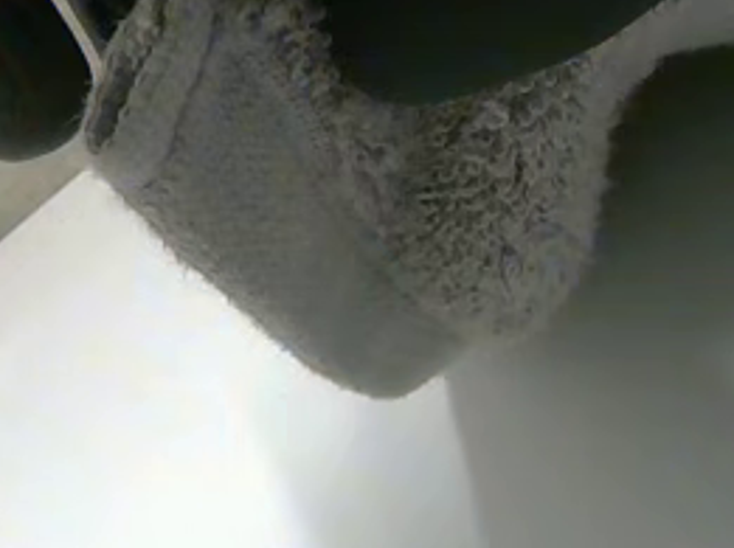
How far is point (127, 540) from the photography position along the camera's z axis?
0.353m

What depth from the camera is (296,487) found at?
316 millimetres

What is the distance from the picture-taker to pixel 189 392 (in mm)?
397

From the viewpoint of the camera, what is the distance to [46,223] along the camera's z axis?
2.090 feet

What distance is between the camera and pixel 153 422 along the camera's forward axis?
39.9 centimetres

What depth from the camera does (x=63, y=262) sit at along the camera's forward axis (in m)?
0.573

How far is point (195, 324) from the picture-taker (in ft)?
1.411

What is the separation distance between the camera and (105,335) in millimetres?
478
